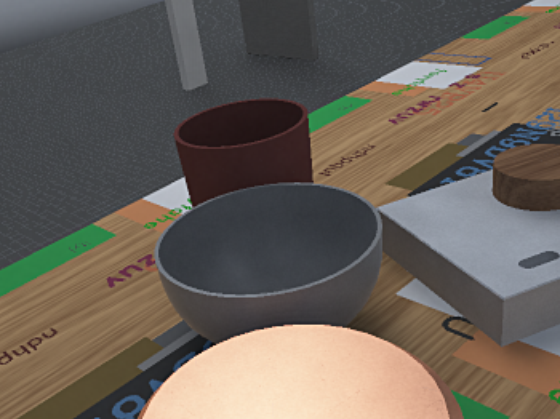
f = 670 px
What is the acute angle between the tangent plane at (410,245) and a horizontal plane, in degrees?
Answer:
89
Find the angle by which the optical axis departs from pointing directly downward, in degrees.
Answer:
63
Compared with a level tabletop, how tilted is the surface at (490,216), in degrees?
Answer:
0
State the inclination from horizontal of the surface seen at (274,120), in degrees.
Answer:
88
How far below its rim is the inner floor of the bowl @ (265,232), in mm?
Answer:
38
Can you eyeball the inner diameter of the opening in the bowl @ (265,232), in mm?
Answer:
78
